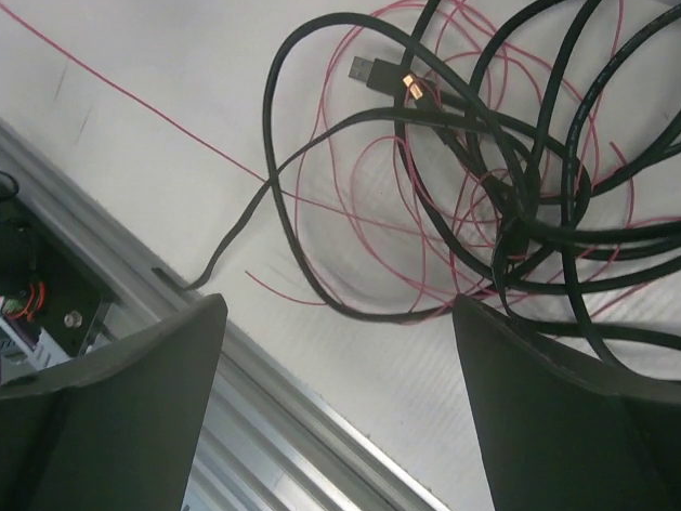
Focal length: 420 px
> Find the depth of the spot at column 597, row 346. Round it.
around 0.18 meters
> Find the depth of the spot at column 193, row 57. Round it.
around 0.29 meters
> Find the depth of the spot at column 39, row 437. Round it.
around 0.06 meters
> Find the depth of the spot at column 503, row 349. Round it.
around 0.11 meters
> Find the depth of the spot at column 31, row 118. Round it.
around 0.36 meters
> Find the depth of the spot at column 167, row 348. Round it.
around 0.10 meters
> For this image, determine the depth of the spot at column 377, row 496. Round it.
around 0.25 meters
